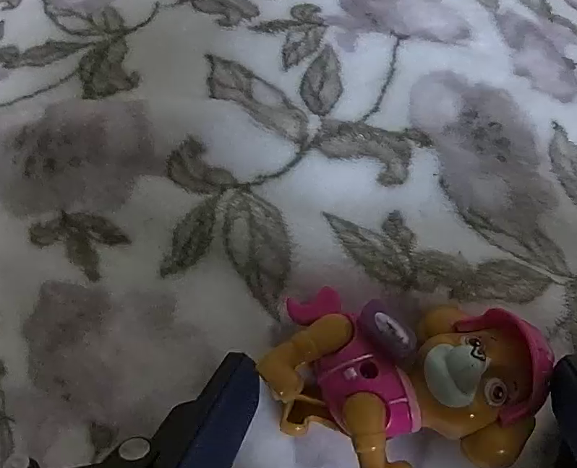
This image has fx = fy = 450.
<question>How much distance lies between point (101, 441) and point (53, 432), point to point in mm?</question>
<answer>Approximately 17 millimetres</answer>
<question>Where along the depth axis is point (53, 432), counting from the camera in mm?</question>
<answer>Approximately 110 millimetres</answer>
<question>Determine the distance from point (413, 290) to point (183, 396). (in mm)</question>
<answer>Approximately 77 millimetres</answer>
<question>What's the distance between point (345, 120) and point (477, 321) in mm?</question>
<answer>Approximately 88 millimetres</answer>
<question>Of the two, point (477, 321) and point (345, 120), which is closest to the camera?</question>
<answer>Point (477, 321)</answer>
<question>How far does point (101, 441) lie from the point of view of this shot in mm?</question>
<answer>Approximately 111 millimetres</answer>
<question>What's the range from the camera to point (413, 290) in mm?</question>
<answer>Approximately 133 millimetres</answer>
